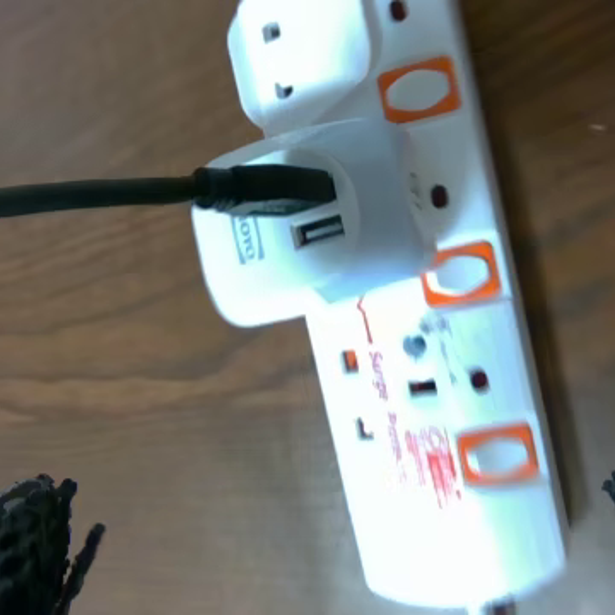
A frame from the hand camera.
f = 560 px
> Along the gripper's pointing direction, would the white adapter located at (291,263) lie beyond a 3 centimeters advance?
Yes.
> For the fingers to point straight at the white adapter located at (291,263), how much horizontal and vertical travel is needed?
1 centimeter to the left; 2 centimeters up.
